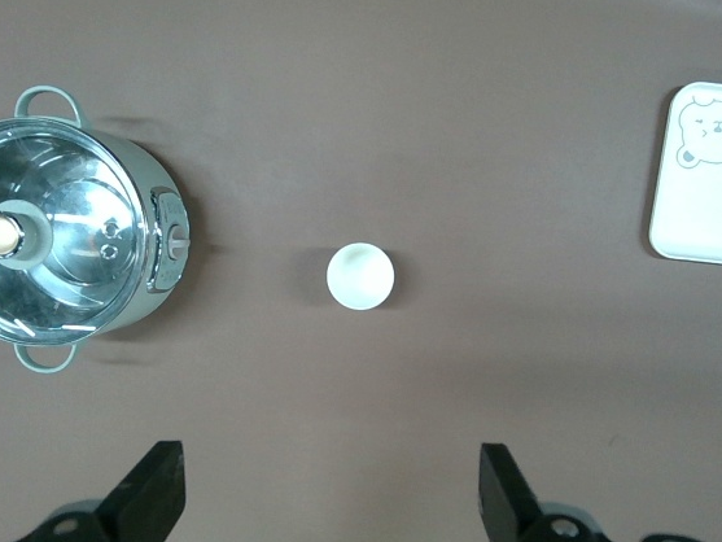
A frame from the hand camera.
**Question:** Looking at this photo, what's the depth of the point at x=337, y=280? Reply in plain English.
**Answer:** The depth at the point at x=337, y=280 is 58.6 cm.

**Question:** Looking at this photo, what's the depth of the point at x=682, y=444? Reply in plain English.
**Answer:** The depth at the point at x=682, y=444 is 67.5 cm.

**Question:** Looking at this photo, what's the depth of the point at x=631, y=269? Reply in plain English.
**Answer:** The depth at the point at x=631, y=269 is 65.6 cm.

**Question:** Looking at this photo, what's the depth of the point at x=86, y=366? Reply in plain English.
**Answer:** The depth at the point at x=86, y=366 is 68.0 cm.

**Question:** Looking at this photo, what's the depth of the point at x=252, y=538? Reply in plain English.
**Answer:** The depth at the point at x=252, y=538 is 69.7 cm.

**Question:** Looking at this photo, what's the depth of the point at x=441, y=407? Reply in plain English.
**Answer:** The depth at the point at x=441, y=407 is 67.6 cm.

